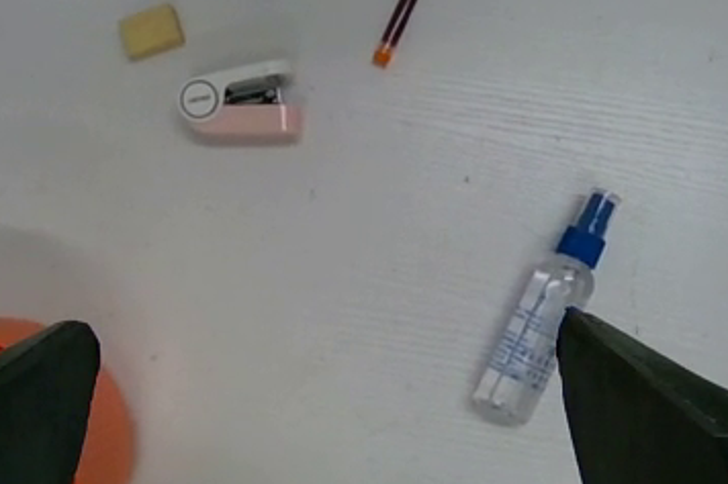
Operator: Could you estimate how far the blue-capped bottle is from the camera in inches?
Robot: ~17.6 in.
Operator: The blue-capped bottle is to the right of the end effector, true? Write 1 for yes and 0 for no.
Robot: 1
